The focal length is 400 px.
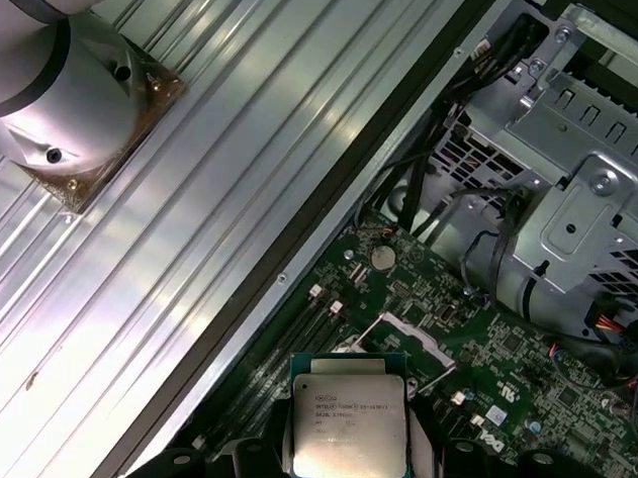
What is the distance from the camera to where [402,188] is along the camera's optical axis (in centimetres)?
35.4

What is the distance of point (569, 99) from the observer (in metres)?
0.258

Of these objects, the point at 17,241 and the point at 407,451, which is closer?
the point at 407,451

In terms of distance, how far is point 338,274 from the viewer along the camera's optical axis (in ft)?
1.087

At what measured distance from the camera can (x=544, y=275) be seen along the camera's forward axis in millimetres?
245

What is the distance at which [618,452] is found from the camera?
304 millimetres

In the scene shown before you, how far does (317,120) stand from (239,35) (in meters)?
0.114

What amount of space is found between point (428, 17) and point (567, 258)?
0.268m

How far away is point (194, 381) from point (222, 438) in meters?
0.167

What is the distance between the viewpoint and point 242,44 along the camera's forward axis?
1.256 feet

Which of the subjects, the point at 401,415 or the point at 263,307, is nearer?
the point at 401,415

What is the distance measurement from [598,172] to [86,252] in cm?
41.1

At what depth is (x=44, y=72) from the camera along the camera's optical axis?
0.275 meters

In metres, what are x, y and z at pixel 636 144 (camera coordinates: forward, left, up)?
(0.252, -0.201, 0.060)

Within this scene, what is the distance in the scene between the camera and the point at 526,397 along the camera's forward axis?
312mm

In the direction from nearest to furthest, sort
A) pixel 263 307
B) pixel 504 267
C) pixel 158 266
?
pixel 263 307 → pixel 504 267 → pixel 158 266

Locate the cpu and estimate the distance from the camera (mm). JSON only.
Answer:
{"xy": [350, 423], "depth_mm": 151}

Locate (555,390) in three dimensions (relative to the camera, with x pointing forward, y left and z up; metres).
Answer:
(0.312, -0.187, -0.120)
